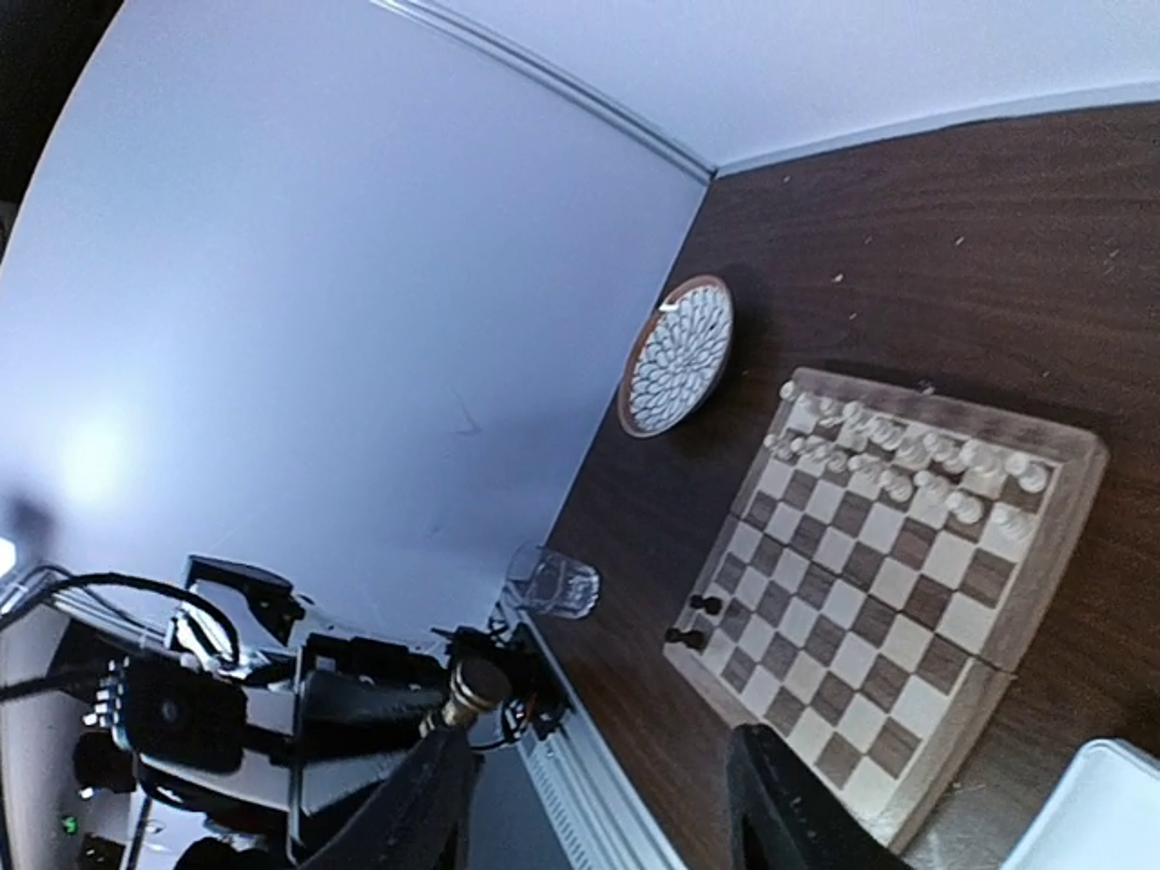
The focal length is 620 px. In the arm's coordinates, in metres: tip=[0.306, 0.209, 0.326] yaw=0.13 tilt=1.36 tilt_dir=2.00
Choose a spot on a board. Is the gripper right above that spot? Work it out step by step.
Board: at (876, 624)
Going straight down, the gripper lands at: (1060, 775)
Offset right in the image ≈ -0.089 m
Offset up in the image ≈ 0.139 m
Image right, in the arm's axes = (cos(yaw), sin(yaw)) = (cos(0.13), sin(0.13)) = (0.992, 0.130)
Image up, in the arm's axes = (-sin(yaw), cos(yaw)) = (-0.130, 0.992)
Move = offset right × image right + offset up × image up = -0.089 × (0.992, 0.130) + 0.139 × (-0.130, 0.992) = (-0.106, 0.126) m
Goal = tip + move = (0.306, 0.209) + (-0.106, 0.126) = (0.200, 0.335) m
Length of the move = √((-0.106)² + 0.126²) = 0.165 m
Lined up (within 0.02 m)? 0.165 ≥ 0.02, so no
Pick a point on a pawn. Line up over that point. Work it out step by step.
Pawn: at (702, 602)
Going straight down, the gripper lands at: (1060, 775)
Offset right in the image ≈ -0.227 m
Offset up in the image ≈ 0.223 m
Image right, in the arm's axes = (cos(yaw), sin(yaw)) = (cos(0.13), sin(0.13)) = (0.992, 0.130)
Image up, in the arm's axes = (-sin(yaw), cos(yaw)) = (-0.130, 0.992)
Move = offset right × image right + offset up × image up = -0.227 × (0.992, 0.130) + 0.223 × (-0.130, 0.992) = (-0.254, 0.192) m
Goal = tip + move = (0.306, 0.209) + (-0.254, 0.192) = (0.052, 0.401) m
Length of the move = √((-0.254)² + 0.192²) = 0.318 m
Lined up before the move (within 0.02 m)? 0.318 ≥ 0.02, so no
